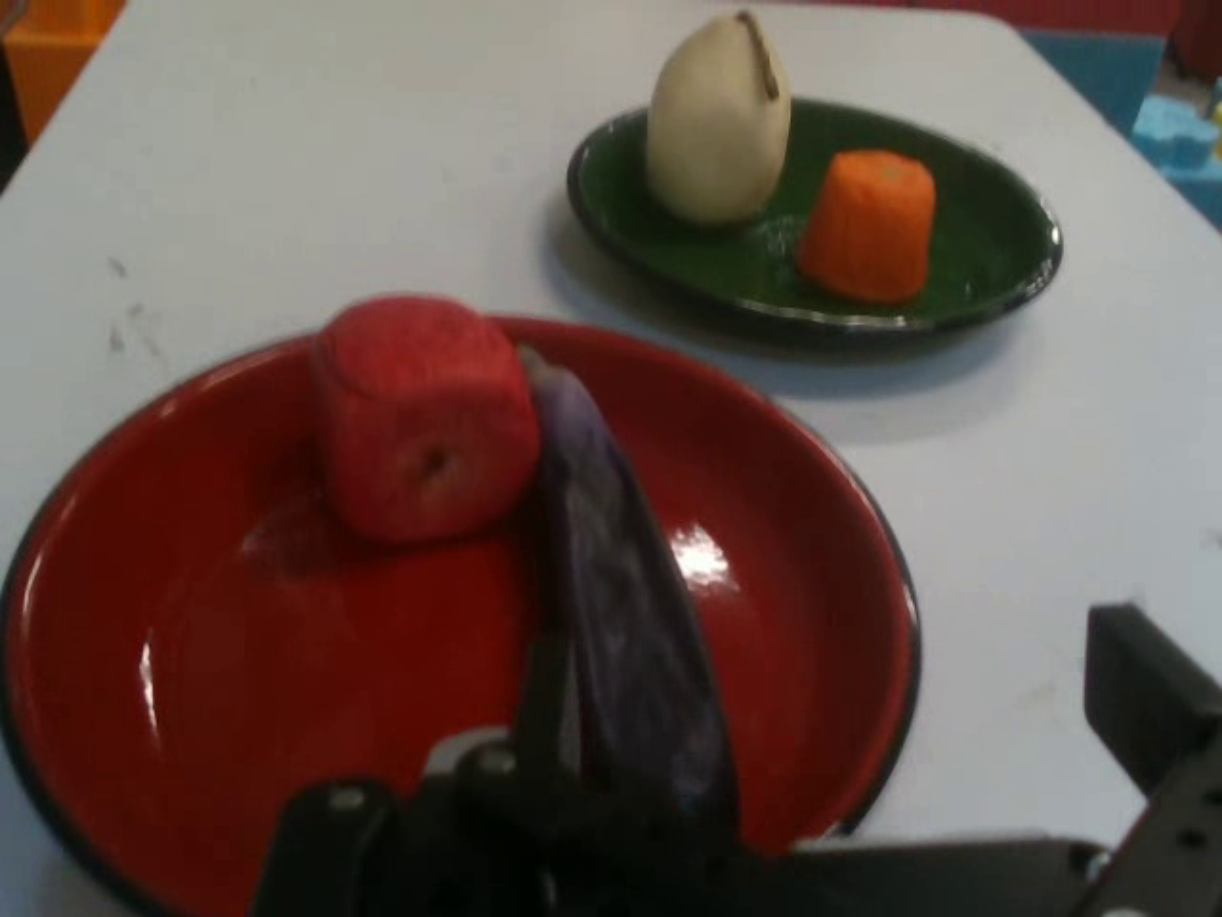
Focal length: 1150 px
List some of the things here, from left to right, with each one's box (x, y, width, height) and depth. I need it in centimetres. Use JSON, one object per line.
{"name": "red bowl", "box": [0, 319, 918, 598], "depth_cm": 32.7}
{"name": "red block", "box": [313, 296, 227, 247], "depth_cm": 34.3}
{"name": "purple eggplant", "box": [523, 352, 216, 479], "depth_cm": 28.1}
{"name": "green plate", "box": [567, 99, 495, 239], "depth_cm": 53.9}
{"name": "white pear", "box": [645, 11, 145, 214], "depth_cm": 50.8}

